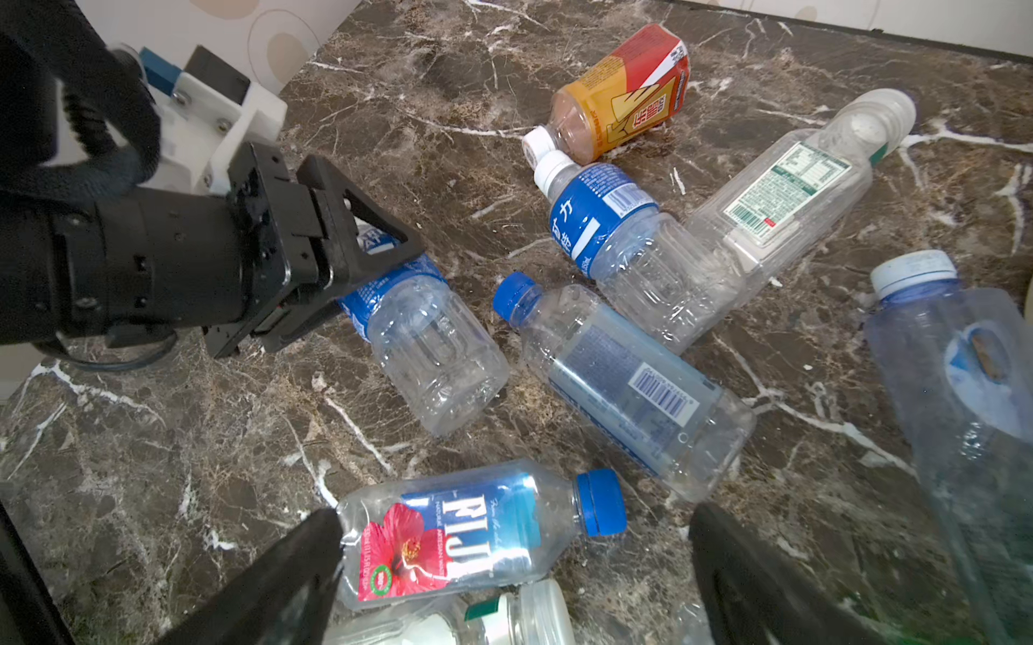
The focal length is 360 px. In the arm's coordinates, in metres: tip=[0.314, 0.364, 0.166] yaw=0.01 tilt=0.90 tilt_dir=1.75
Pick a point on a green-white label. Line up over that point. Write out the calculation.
Green-white label: at (808, 169)
Spot straight below the gripper: (555, 507)
Gap right in the picture: about 0.159 m
Gap up in the picture: about 0.165 m
Picture right, in the arm's axes = (cos(yaw), sin(yaw)) = (cos(0.01), sin(0.01)) = (1.000, 0.010)
Picture up, in the arm's axes = (-sin(yaw), cos(yaw)) = (-0.010, 1.000)
Move = gap right * picture right + gap up * picture up = 0.159 * (1.000, 0.010) + 0.165 * (-0.010, 1.000) = (0.157, 0.167) m
New position = tip + move = (0.314, 0.364) + (0.157, 0.167) = (0.471, 0.531) m
Length of the move = sqrt(0.157^2 + 0.167^2) = 0.229 m
Lined up before moving (within 0.02 m)? 0.229 >= 0.02, so no
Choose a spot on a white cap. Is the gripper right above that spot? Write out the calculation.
White cap: at (554, 162)
Spot straight below the gripper: (555, 507)
Gap right in the picture: about 0.012 m
Gap up in the picture: about 0.213 m
Picture right, in the arm's axes = (cos(yaw), sin(yaw)) = (cos(0.01), sin(0.01)) = (1.000, 0.010)
Picture up, in the arm's axes = (-sin(yaw), cos(yaw)) = (-0.010, 1.000)
Move = gap right * picture right + gap up * picture up = 0.012 * (1.000, 0.010) + 0.213 * (-0.010, 1.000) = (0.010, 0.213) m
New position = tip + move = (0.314, 0.364) + (0.010, 0.213) = (0.324, 0.577) m
Length of the move = sqrt(0.010^2 + 0.213^2) = 0.213 m
Lined up (within 0.02 m)? 0.213 >= 0.02, so no
